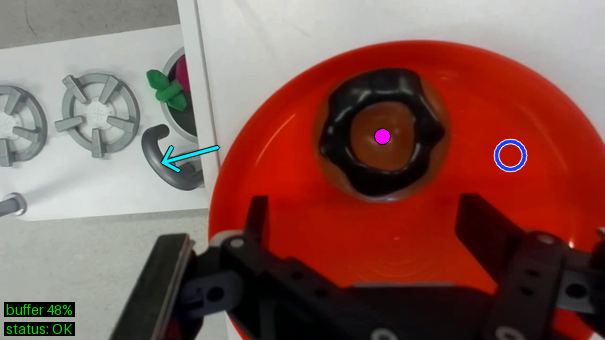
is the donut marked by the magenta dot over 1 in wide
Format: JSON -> {"answer": true}
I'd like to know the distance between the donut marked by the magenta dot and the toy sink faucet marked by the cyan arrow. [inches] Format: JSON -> {"answer_in": 14}
